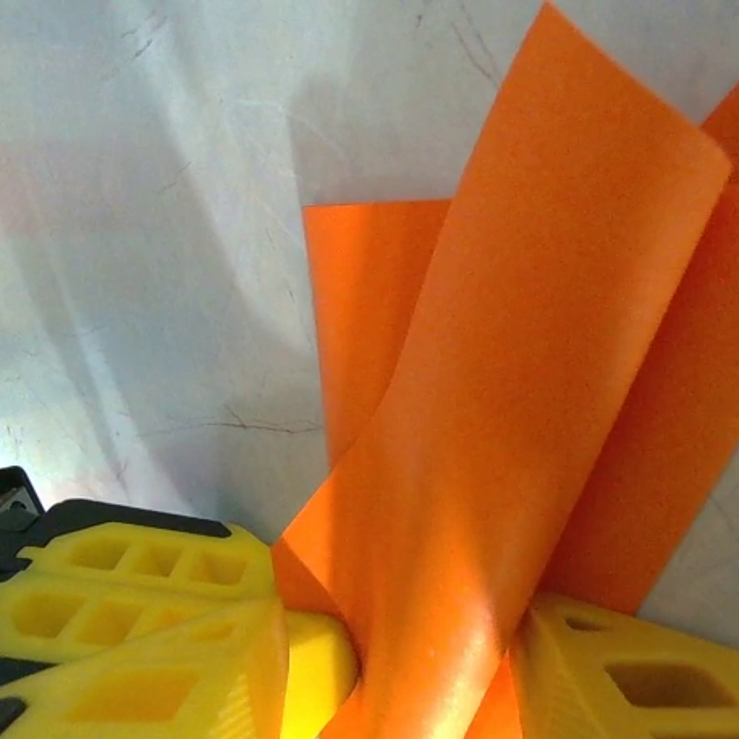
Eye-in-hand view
Q1. Give the end-effector-frame move to the orange paper at pixel x=422, y=542, all three parts. (Unit: inches)
A1. 0.1 to the right; 0.7 up; 0.0 back

